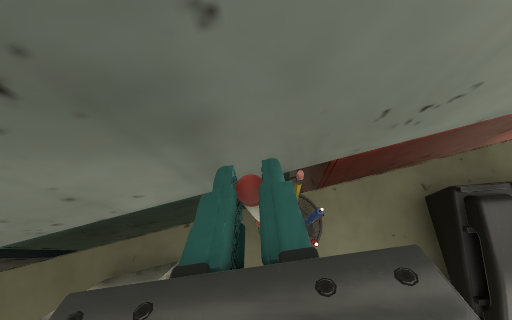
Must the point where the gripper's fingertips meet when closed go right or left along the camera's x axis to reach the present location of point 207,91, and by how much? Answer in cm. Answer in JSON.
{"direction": "left", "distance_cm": 3.0}

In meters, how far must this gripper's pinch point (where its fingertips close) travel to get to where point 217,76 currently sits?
0.069

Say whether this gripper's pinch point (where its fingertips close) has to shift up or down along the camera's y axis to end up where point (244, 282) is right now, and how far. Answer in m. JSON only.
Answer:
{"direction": "down", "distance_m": 0.017}

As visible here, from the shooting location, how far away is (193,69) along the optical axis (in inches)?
5.71

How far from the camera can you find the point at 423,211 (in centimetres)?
39.4

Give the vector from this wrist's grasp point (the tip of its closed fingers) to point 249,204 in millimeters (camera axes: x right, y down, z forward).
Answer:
(-1, 11, -17)

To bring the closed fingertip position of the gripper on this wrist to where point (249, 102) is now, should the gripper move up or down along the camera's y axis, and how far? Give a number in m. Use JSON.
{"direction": "up", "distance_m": 0.057}

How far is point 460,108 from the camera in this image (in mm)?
297

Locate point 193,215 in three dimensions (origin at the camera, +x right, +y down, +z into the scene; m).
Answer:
(-0.177, 0.157, 0.701)

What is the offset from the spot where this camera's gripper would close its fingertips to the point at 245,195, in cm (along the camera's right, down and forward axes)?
(-0.3, 0.6, -1.6)

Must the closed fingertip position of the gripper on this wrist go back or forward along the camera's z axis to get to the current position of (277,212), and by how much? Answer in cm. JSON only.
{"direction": "back", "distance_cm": 5.5}

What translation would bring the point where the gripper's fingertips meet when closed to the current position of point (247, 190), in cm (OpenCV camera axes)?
(-0.2, 0.3, -1.5)

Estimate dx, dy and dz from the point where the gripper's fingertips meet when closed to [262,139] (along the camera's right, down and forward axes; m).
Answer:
(0.009, -0.034, 0.097)

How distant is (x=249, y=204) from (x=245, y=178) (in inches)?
0.59

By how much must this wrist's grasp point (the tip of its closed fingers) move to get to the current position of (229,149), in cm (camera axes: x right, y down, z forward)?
(-2.4, -2.4, 10.0)

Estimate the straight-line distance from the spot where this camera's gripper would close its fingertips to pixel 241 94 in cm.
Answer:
6.5

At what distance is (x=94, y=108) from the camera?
0.155 metres

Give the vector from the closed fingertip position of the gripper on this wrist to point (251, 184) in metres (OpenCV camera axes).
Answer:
(0.000, 0.000, -0.014)

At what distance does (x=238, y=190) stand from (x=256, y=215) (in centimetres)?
4.4
